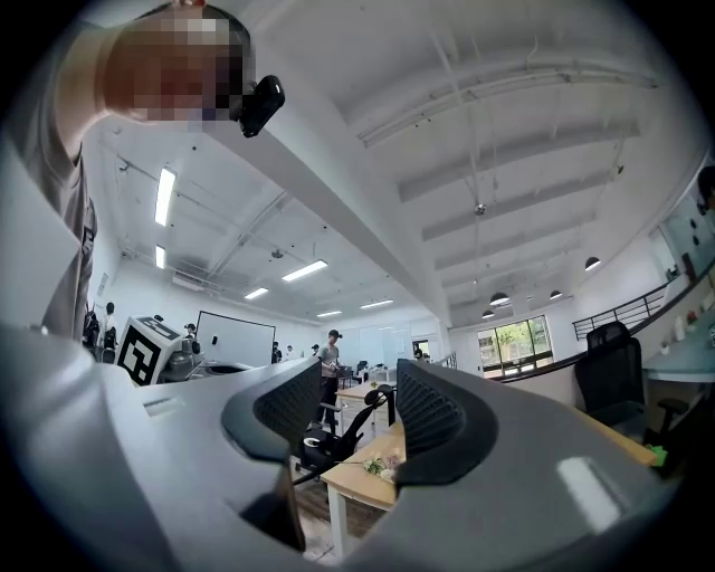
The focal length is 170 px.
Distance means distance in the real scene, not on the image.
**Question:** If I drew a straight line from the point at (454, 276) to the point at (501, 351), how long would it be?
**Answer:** 4.32 meters

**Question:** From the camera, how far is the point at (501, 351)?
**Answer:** 5.77 meters

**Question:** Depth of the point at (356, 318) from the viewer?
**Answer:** 6.89 meters

